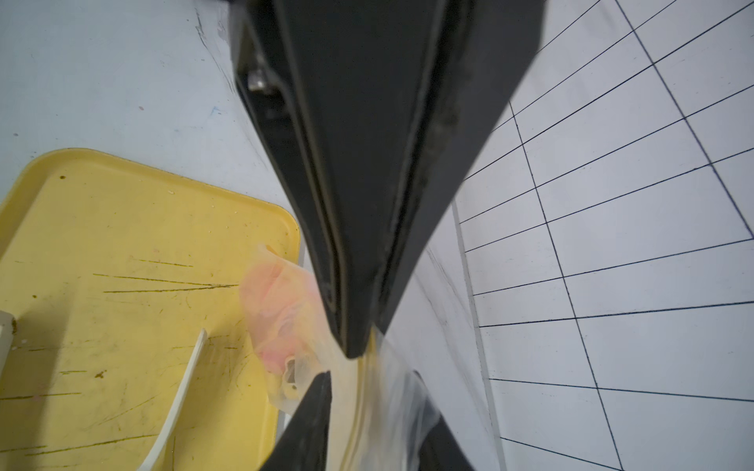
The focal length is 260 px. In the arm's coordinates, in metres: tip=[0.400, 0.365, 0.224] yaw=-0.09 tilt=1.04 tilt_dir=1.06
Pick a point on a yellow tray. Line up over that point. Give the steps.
Yellow tray: pixel (127, 242)
Spot straight below the gripper: (242, 374)
Offset right in the picture ≈ -0.113 m
Offset up in the picture ≈ 0.095 m
Picture right, in the arm's axes = (cos(yaw), sin(yaw)) = (cos(-0.09), sin(-0.09)) = (0.996, -0.090)
Picture up, in the arm's axes = (-sin(yaw), cos(yaw)) = (0.090, 0.996)
Move = offset right · picture right + offset up · picture up = -0.113 · (0.996, -0.090) + 0.095 · (0.090, 0.996) = (-0.104, 0.105) m
New position = tip + move = (0.400, 0.365) + (-0.104, 0.105) = (0.296, 0.470) m
Distance to move = √((-0.104)² + 0.105²) = 0.148 m
Already lined up (within 0.02 m)? 0.148 ≥ 0.02, so no
